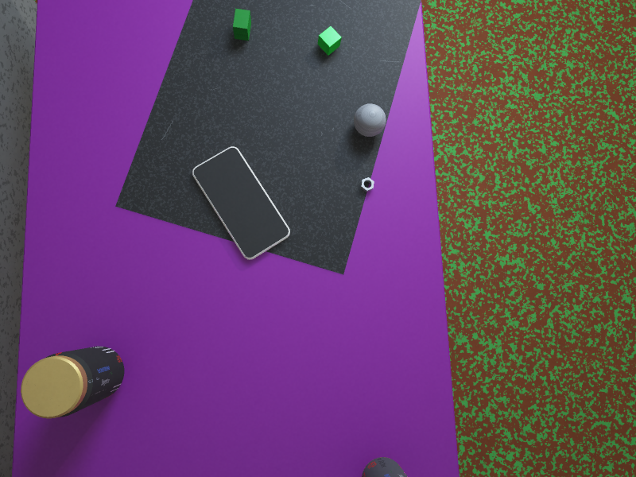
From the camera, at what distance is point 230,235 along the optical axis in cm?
61.9

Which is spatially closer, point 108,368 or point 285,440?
point 108,368

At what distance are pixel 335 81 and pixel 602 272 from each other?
42.87 inches

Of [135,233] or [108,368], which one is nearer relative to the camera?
[108,368]

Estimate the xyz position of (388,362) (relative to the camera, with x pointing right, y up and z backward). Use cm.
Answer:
(9.0, -15.8, -61.6)

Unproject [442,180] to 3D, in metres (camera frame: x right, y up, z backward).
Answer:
(0.354, 0.166, -1.370)

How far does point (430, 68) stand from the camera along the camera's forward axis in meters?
1.421

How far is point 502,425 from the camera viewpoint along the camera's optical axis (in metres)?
1.275

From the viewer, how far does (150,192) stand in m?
0.627

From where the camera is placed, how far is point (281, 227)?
0.624 meters

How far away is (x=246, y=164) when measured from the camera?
24.95 inches

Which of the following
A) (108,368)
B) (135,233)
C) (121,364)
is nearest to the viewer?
(108,368)

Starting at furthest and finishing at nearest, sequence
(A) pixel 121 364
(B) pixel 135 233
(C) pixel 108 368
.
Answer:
(B) pixel 135 233, (A) pixel 121 364, (C) pixel 108 368

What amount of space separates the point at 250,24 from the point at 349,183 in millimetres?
262

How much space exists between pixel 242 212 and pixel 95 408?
11.68 inches

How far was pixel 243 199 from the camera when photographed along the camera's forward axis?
62.6 cm

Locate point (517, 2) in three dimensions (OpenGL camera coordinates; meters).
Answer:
(0.611, 0.723, -1.477)

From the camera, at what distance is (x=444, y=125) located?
1396 mm

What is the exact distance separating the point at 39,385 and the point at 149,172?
0.286 meters

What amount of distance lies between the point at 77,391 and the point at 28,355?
0.553 feet

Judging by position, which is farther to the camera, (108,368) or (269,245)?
(269,245)

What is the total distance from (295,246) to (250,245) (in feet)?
0.193

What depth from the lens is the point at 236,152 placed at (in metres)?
0.635
